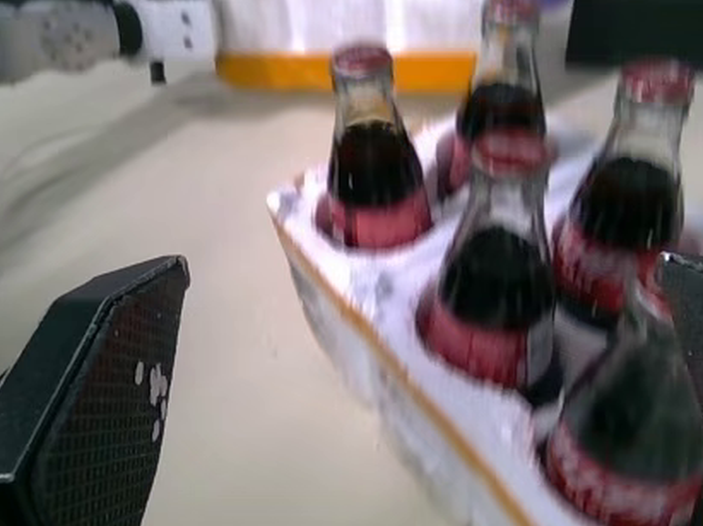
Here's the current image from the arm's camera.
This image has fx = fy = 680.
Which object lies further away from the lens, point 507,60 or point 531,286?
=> Point 507,60.
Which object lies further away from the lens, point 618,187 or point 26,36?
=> Point 26,36.
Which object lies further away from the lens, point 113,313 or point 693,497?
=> Point 693,497.
